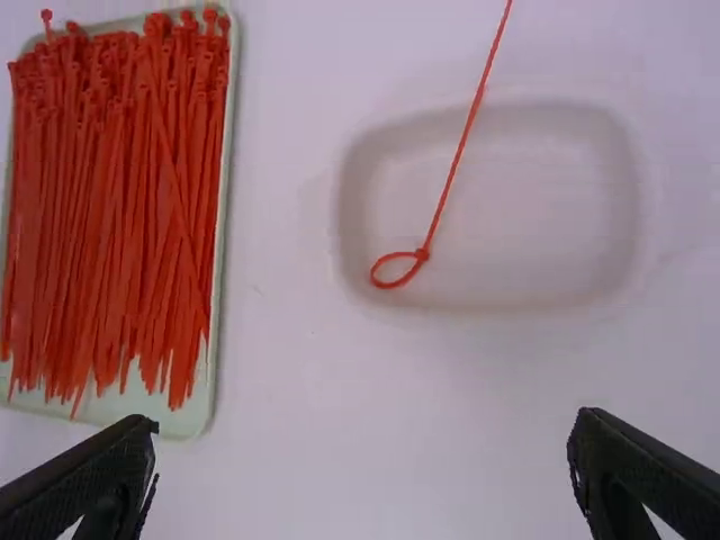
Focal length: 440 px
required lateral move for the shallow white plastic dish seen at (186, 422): left
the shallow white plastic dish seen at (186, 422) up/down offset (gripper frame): down by 19.9cm
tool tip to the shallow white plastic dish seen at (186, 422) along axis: 20.6cm
